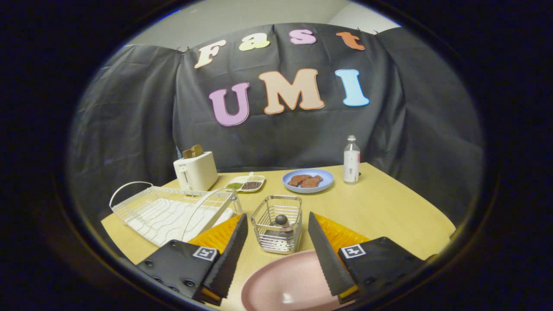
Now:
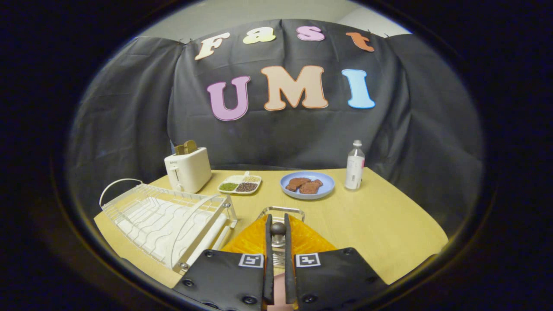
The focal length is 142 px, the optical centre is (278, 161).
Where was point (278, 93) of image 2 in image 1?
[277, 97]
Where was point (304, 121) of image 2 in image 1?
[302, 122]
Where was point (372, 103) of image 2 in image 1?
[366, 101]
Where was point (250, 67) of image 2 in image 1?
[248, 74]
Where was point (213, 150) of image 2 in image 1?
[218, 155]
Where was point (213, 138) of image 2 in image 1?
[217, 143]
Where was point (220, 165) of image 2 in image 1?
[225, 168]
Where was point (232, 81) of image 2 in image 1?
[232, 88]
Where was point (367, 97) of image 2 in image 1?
[361, 95]
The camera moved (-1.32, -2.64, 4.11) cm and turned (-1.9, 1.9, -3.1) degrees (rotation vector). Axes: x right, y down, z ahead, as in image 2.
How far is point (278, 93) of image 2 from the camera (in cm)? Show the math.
Match in image 1: (277, 97)
Lens distortion: too large to triangulate
Depth ~ 72.6 cm
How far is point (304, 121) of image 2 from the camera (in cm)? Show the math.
Match in image 1: (302, 122)
Lens distortion: too large to triangulate
Depth ~ 75.9 cm
